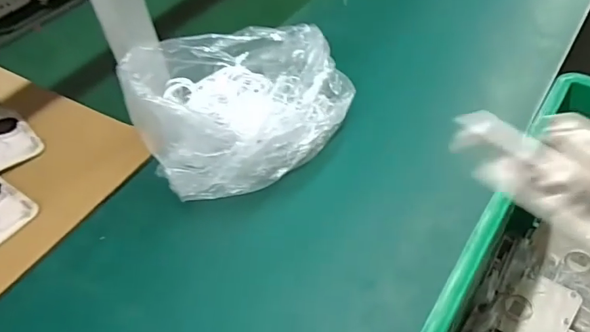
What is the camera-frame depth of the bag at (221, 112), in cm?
58.9
